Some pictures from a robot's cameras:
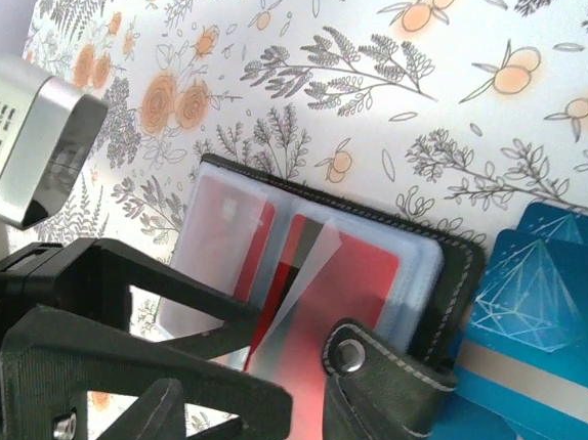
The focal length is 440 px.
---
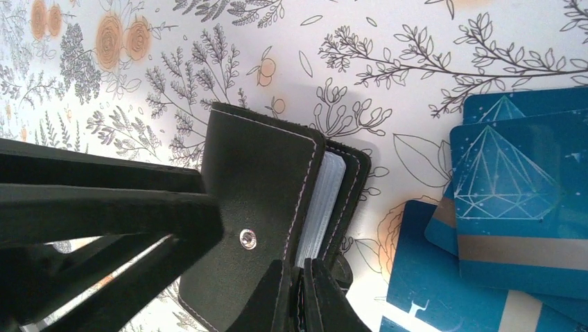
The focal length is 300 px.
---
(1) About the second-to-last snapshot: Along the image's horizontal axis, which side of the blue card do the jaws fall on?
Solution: left
